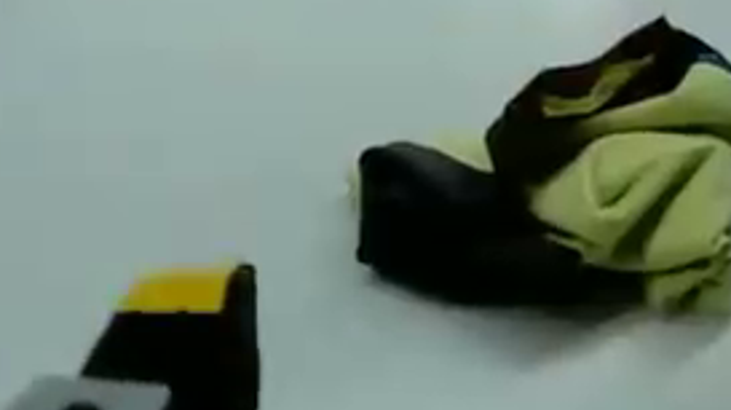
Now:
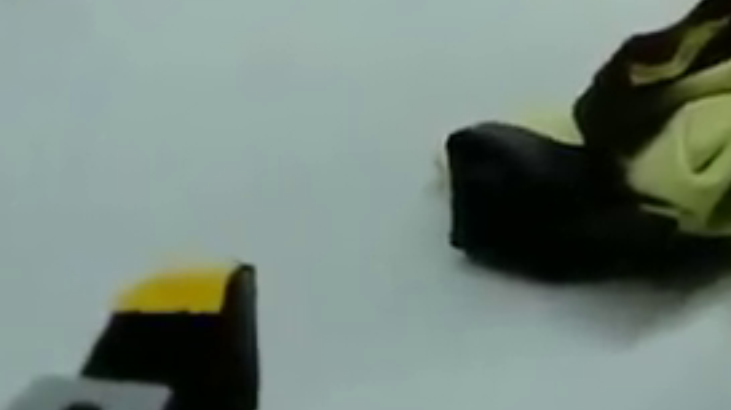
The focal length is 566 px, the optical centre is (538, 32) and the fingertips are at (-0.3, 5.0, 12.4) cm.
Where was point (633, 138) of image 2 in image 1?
[542, 169]
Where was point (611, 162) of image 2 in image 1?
[518, 190]
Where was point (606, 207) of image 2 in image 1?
[512, 234]
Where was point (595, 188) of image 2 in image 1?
[502, 215]
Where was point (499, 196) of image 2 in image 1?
[407, 216]
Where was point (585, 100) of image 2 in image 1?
[496, 128]
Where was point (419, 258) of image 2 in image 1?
[327, 272]
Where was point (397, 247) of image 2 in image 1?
[308, 260]
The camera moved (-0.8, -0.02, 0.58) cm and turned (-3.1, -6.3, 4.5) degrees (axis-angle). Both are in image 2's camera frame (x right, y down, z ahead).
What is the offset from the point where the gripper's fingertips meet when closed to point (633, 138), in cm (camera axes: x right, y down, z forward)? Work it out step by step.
Same point in image 1: (542, 169)
Lens distortion: too large to triangulate
Depth by eye ≈ 25.4 cm
Right of the camera ≈ 4.4 cm
Down from the camera ≈ 4.9 cm
From the fingertips = (right, down, depth) − fingertips = (4.4, 4.9, 25.4) − (-0.3, 5.0, 12.4) = (4.7, -0.1, 13.0) cm
Would closing now pinch that exact spot? no
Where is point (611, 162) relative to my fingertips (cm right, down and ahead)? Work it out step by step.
Same point in image 1: (518, 190)
Lens distortion: too large to triangulate
Depth by eye ≈ 24.5 cm
Right of the camera ≈ 3.3 cm
Down from the camera ≈ 5.8 cm
From the fingertips = (right, down, depth) − fingertips = (3.3, 5.8, 24.5) − (-0.3, 5.0, 12.4) = (3.6, 0.8, 12.1) cm
Would closing now pinch that exact spot? no
